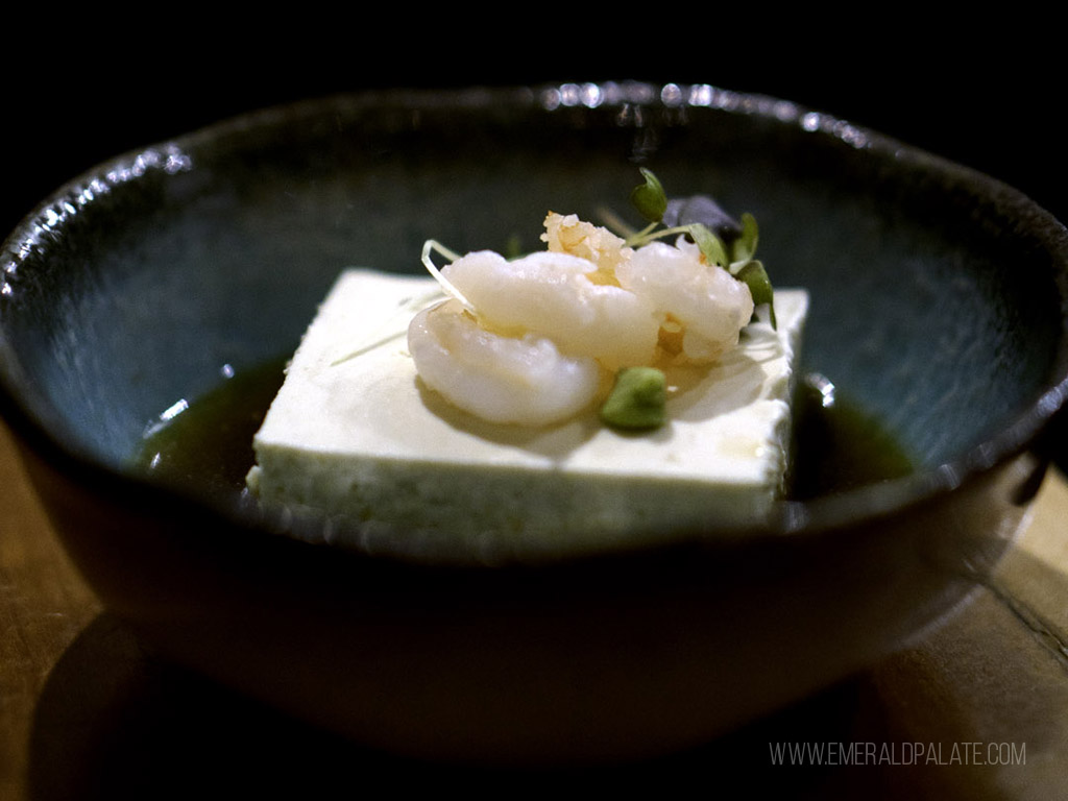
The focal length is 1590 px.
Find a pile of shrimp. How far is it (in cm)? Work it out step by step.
Position in the image: (572, 320)
Endpoints: (411, 353), (745, 285)
Span in the image = sqrt((745 - 411)^2 + (353 - 285)^2) = 341 px
Real span: about 4.1 cm
Depth = focal length * real span / span in the image = 1590 * 4.1 / 341 = 19.1 cm
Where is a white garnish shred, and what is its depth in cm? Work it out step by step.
Position in the image: (439, 274)
Endpoints: (427, 240), (477, 315)
Span in the image = sqrt((477 - 427)^2 + (315 - 240)^2) = 90 px
Real span: about 1.1 cm
Depth = focal length * real span / span in the image = 1590 * 1.1 / 90 = 19.4 cm
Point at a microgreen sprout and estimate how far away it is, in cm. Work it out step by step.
Position in the image: (705, 239)
Endpoints: (630, 192), (773, 293)
Span in the image = sqrt((773 - 630)^2 + (293 - 192)^2) = 175 px
Real span: about 2.4 cm
Depth = focal length * real span / span in the image = 1590 * 2.4 / 175 = 21.8 cm
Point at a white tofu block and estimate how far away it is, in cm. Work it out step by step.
Position in the image: (514, 470)
Endpoints: (258, 436), (787, 453)
Span in the image = sqrt((787 - 258)^2 + (453 - 436)^2) = 529 px
Real span: about 6.4 cm
Depth = focal length * real span / span in the image = 1590 * 6.4 / 529 = 19.2 cm
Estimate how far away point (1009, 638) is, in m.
0.195
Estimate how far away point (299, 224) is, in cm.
25.7
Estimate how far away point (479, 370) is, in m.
0.189
